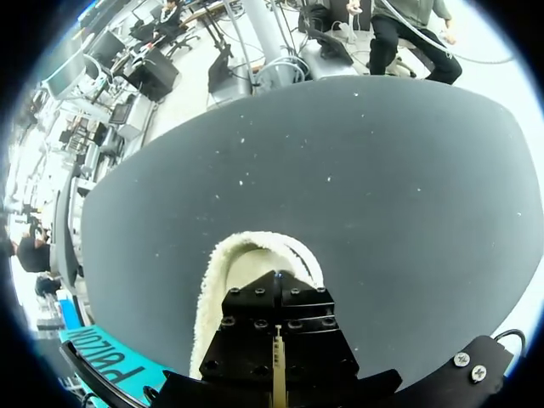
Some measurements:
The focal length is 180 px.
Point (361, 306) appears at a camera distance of 118 mm.
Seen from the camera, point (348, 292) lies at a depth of 122 mm.
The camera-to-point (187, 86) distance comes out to 1306 mm.
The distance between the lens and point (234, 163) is 162 mm.
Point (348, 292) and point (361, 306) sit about 18 mm from each other.
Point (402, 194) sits 123 mm from the camera.
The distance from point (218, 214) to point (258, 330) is 114 mm.
